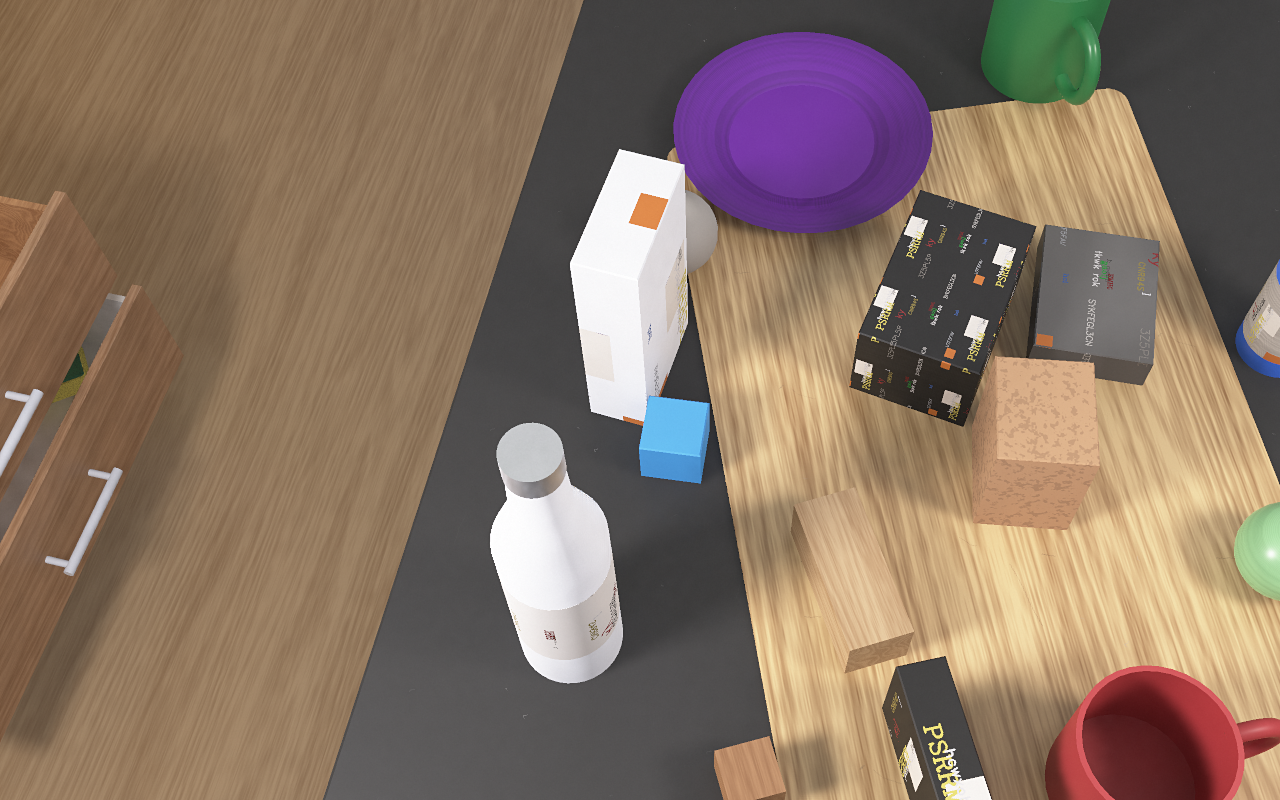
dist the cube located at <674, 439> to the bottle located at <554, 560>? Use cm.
19 centimetres
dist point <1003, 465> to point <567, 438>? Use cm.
27 centimetres
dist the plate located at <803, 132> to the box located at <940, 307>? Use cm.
21 centimetres
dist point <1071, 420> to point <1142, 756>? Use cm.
19 centimetres
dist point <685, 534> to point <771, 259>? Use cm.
21 centimetres
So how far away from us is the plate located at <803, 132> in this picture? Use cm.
102 centimetres
